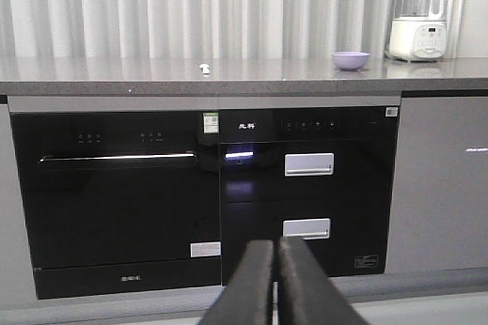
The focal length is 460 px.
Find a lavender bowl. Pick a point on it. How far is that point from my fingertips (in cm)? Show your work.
Where the fingertips would meet: at (274, 266), depth: about 12.0 cm
Lavender bowl: at (351, 60), depth: about 157.7 cm
Ahead = object depth - fingertip depth = 157.7 - 12.0 = 145.7 cm
Right of the fingertips: about 26.4 cm
Down from the fingertips: about -33.6 cm
Total distance = sqrt(ahead^2 + right^2 + down^2) = sqrt(145.7^2 + 26.4^2 + (-33.6)^2) = 151.8 cm
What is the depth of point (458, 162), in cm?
159.2
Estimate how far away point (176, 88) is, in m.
1.358
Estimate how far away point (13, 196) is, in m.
1.374
